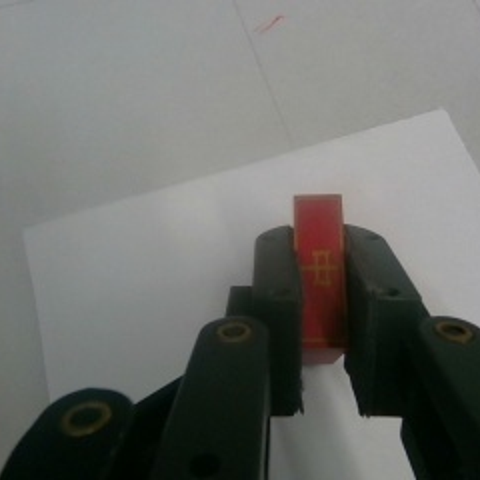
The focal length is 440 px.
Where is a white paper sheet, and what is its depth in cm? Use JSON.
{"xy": [139, 263], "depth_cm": 13.3}
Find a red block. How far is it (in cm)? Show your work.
Pixel: (321, 253)
Opposite edges: (317, 197), (324, 363)
Apparent size = sqrt((324 - 317)**2 + (363 - 197)**2) = 166 px
Actual size ~ 3.8 cm
Depth = focal length * actual size / apparent size = 440 * 3.8 / 166 = 10.1 cm
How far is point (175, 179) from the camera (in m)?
0.144
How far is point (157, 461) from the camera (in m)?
0.047
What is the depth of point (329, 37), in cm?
16.6
